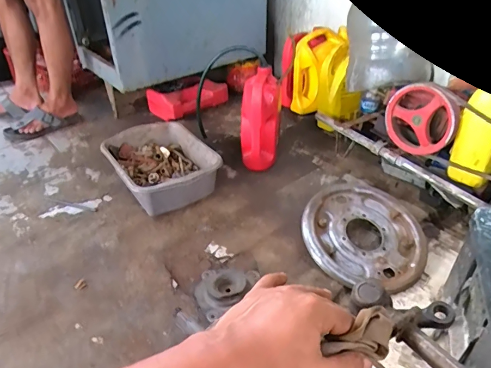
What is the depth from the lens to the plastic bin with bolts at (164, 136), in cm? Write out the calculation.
Edges: (137, 125), (193, 203)
Actual span across the line of sight ~ 28.4 cm
Span in pixels = sqrt((193 - 137)**2 + (203 - 125)**2) = 96 px
Focal length ~ 400 px
Distance = focal length * actual span / span in pixels = 400 * 28.4 / 96 = 118.3 cm
